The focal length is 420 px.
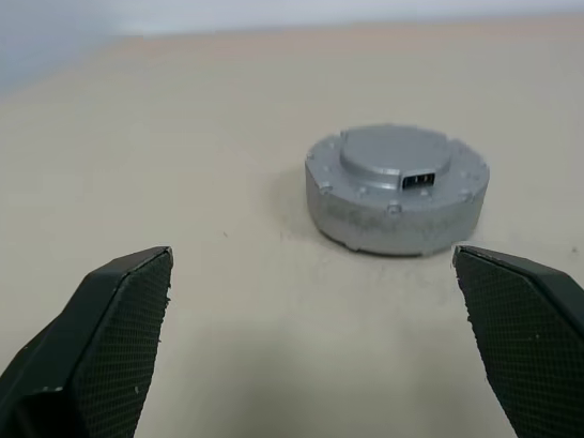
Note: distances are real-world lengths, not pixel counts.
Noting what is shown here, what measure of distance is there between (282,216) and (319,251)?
0.031m

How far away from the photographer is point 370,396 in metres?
0.122

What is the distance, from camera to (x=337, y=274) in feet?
0.601

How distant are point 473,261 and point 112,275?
76 millimetres

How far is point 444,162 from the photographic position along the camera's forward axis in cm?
18.4

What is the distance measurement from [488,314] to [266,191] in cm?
16.1

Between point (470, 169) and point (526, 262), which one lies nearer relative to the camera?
point (526, 262)

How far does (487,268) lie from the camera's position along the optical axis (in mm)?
89

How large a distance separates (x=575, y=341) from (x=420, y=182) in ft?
0.401

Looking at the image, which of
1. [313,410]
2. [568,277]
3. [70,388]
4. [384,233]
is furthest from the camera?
[384,233]

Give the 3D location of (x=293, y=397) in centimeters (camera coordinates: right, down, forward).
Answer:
(0.0, 5.2, 12.2)

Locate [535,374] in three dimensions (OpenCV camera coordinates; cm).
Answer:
(4.2, 2.7, 7.2)

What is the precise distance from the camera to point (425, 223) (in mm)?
176

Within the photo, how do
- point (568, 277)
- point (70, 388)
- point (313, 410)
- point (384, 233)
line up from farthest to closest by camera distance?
1. point (384, 233)
2. point (313, 410)
3. point (568, 277)
4. point (70, 388)

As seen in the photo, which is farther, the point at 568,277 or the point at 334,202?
the point at 334,202

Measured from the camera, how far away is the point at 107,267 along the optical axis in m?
0.079

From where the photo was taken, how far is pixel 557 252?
0.625 feet

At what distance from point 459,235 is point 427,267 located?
20mm

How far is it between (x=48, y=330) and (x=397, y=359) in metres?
0.108

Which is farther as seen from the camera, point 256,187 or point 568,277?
point 256,187

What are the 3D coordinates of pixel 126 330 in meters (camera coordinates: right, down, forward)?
(-0.028, 0.019, 0.071)

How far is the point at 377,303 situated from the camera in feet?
0.551

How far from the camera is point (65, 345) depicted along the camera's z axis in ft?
0.195
